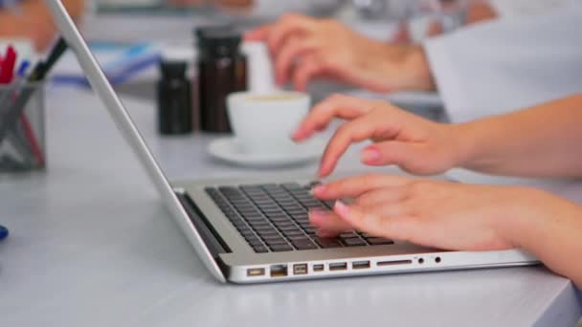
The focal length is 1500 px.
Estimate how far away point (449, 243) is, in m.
1.371
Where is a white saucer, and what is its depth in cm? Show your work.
Position in the image: (267, 159)
Edge pixels: (210, 153), (321, 154)
Size in pixels = √((321 - 210)² + (154 - 153)²) = 111 px
Actual size ≈ 13.3 cm
Distance = focal length · actual size / size in pixels = 1500 · 13.3 / 111 = 179.7 cm
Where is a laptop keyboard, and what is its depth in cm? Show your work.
Position in the image: (280, 217)
Edge pixels: (208, 194), (391, 242)
Size in pixels = √((391 - 208)² + (242 - 194)²) = 189 px
Actual size ≈ 18.6 cm
Distance = focal length · actual size / size in pixels = 1500 · 18.6 / 189 = 147.6 cm
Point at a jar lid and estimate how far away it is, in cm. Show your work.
Position in the image: (218, 40)
Edge pixels: (198, 39), (240, 41)
Size in pixels = √((240 - 198)² + (41 - 39)²) = 42 px
Actual size ≈ 5.5 cm
Distance = focal length · actual size / size in pixels = 1500 · 5.5 / 42 = 196.4 cm
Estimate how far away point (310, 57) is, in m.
2.153
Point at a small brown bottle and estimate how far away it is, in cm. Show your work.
Position in the image: (218, 76)
Edge pixels: (214, 131), (222, 29)
Size in pixels = √((222 - 214)² + (131 - 29)²) = 102 px
Actual size ≈ 13.4 cm
Distance = focal length · actual size / size in pixels = 1500 · 13.4 / 102 = 197.1 cm
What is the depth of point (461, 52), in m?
2.093
